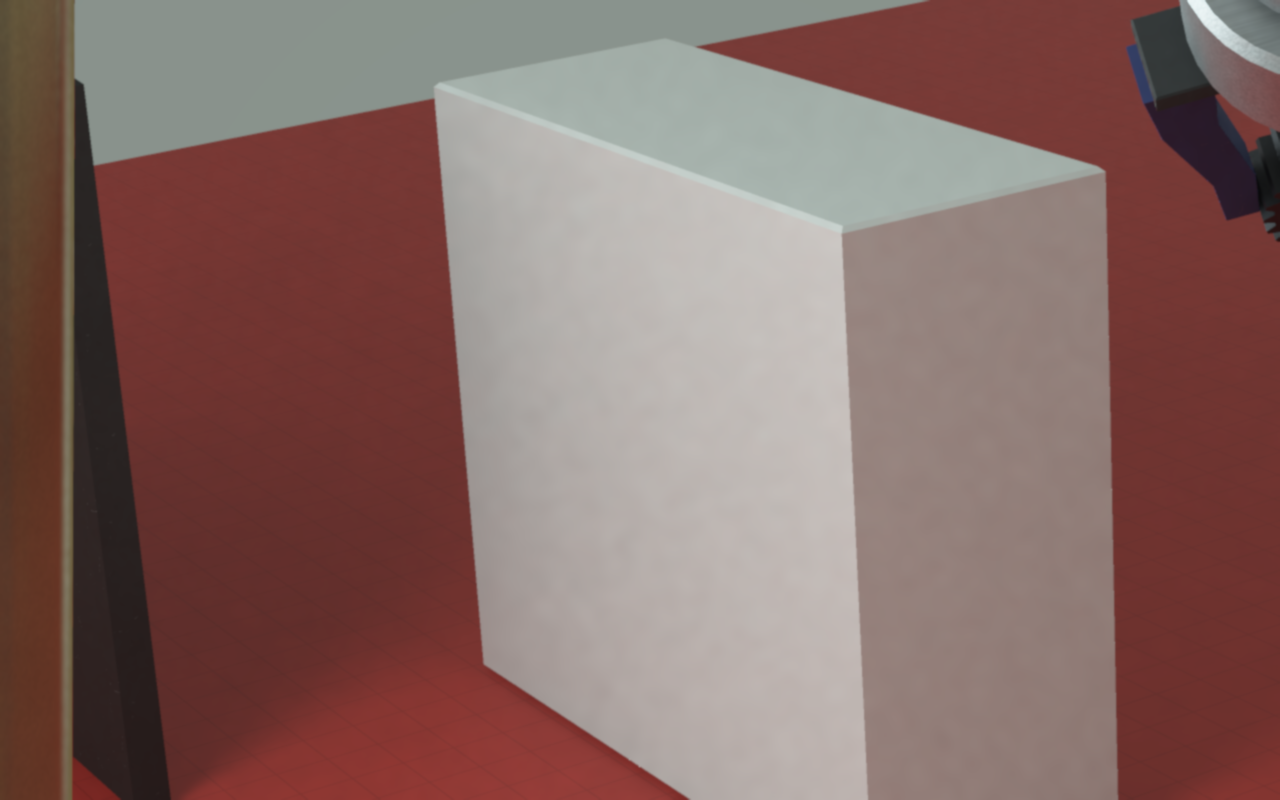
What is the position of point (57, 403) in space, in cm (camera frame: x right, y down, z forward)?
(-6.9, 0.0, 38.7)

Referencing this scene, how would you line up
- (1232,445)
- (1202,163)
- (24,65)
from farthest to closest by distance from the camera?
(1232,445)
(1202,163)
(24,65)

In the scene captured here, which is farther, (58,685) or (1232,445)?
(1232,445)

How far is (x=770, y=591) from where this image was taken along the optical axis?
2.498 m

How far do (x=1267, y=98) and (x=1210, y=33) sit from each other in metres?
0.019

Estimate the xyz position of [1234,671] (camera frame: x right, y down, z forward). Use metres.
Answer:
(0.519, 0.237, 2.868)

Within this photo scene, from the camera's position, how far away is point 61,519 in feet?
1.285

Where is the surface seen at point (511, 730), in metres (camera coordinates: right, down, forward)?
(-0.111, 0.287, 2.848)

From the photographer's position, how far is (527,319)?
2751mm

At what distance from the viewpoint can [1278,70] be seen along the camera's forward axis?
0.685 metres

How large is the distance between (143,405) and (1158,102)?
10.230 feet

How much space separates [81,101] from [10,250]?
221.9 centimetres

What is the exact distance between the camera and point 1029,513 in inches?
96.57

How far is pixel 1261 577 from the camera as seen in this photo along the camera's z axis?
3.065 m

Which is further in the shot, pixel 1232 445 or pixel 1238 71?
pixel 1232 445

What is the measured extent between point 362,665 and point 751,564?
1.997 feet

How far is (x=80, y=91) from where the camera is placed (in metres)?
2.550

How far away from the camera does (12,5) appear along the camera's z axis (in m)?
0.369

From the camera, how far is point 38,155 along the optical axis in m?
0.377

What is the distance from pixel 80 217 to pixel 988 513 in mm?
747

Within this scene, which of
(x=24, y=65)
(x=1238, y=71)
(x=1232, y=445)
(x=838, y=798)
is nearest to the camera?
(x=24, y=65)

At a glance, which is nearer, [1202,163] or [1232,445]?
[1202,163]

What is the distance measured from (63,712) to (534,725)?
8.103ft
